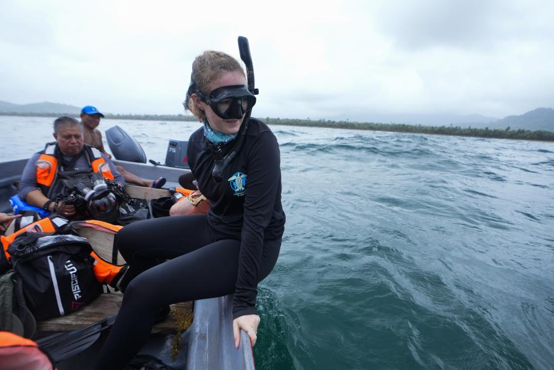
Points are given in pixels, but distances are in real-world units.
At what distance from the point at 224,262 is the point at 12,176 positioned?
16.0 ft

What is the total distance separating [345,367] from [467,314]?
1474mm

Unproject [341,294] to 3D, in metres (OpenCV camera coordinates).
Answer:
(0.73, 1.25, 2.98)

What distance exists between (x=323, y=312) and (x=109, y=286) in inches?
78.8

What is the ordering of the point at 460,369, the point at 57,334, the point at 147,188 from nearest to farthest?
the point at 57,334 < the point at 460,369 < the point at 147,188

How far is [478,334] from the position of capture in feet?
7.95

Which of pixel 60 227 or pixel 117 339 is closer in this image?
pixel 117 339

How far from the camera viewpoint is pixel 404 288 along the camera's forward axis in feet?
10.0

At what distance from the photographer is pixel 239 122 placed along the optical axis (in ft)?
4.99

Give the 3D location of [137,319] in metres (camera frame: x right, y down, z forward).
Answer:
(-0.71, 0.68, 1.31)

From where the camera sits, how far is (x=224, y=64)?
145 cm

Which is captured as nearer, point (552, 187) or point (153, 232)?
point (153, 232)

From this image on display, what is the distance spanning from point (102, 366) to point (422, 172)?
10919 mm

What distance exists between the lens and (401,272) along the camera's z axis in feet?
11.0

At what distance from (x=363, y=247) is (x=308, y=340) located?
1972 millimetres

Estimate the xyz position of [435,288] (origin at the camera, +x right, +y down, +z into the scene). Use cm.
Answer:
(184, 120, 306)

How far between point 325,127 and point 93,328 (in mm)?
70767

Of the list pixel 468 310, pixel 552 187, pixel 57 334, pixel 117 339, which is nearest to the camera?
pixel 117 339

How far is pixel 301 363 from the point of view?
216 cm

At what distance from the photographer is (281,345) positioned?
2336 millimetres

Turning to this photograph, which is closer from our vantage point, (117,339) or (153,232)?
(117,339)

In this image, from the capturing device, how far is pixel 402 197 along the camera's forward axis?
649 centimetres

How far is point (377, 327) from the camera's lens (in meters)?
2.53
